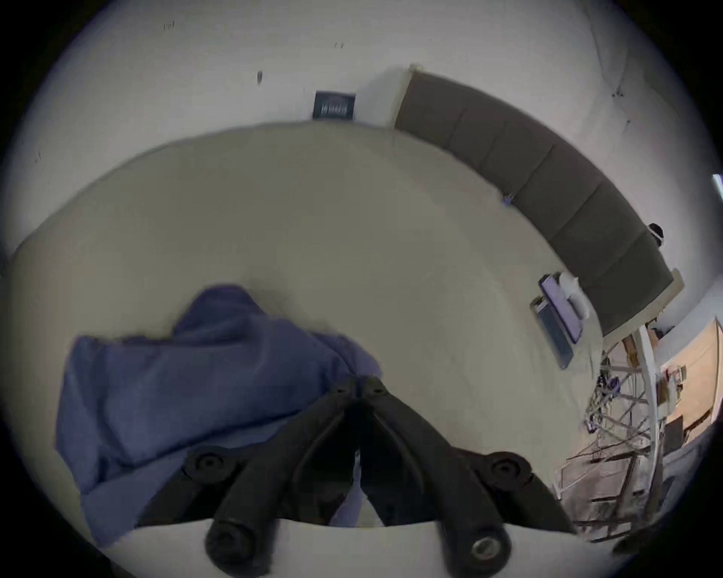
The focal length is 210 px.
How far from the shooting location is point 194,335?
141 millimetres

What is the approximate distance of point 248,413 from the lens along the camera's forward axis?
12.4 cm

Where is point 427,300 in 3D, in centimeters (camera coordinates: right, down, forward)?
(7.5, 1.2, 23.6)

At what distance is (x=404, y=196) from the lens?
0.346 metres

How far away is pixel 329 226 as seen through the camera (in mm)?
262

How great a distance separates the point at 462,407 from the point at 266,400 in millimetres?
177

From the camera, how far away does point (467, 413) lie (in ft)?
0.567

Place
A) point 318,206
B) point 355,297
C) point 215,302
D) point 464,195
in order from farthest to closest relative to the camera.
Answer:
point 464,195, point 318,206, point 355,297, point 215,302

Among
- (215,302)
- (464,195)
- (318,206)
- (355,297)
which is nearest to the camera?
(215,302)

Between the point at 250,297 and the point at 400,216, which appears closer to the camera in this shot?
the point at 250,297

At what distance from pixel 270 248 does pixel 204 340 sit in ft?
0.399

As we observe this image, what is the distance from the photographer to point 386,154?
1.474 ft

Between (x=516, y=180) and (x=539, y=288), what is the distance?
32.5 centimetres

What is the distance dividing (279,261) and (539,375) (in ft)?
1.224

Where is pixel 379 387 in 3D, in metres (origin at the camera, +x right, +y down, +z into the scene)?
(0.008, 0.046, 0.094)

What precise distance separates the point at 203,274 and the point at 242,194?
0.147 m

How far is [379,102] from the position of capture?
69.5 cm

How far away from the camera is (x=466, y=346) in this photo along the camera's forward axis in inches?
8.47

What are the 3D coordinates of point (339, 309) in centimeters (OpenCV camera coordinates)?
(-2.1, 1.9, 20.2)

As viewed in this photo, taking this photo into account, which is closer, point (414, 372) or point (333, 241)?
point (414, 372)

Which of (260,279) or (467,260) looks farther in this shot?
(467,260)

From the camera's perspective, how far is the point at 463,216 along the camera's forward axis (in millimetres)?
359

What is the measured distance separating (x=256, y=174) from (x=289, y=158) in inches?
3.43
